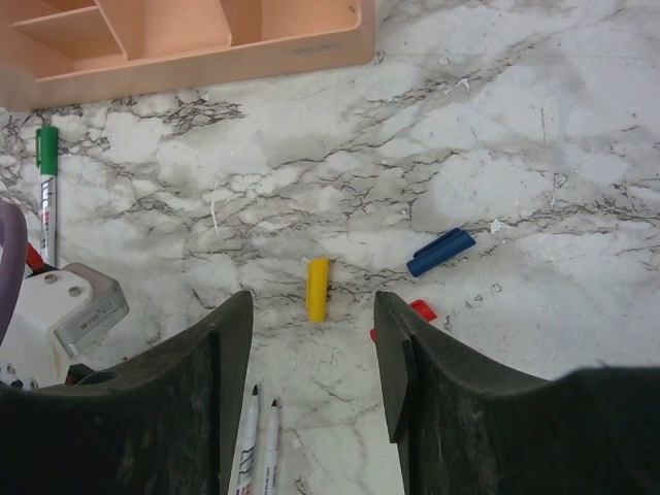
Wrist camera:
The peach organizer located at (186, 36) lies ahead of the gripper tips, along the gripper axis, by 0.21 m.
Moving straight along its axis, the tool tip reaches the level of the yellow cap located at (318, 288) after 0.07 m.
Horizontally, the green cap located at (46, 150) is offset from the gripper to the left.
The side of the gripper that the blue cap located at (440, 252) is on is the right.
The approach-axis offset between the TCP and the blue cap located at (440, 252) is 0.07 m.
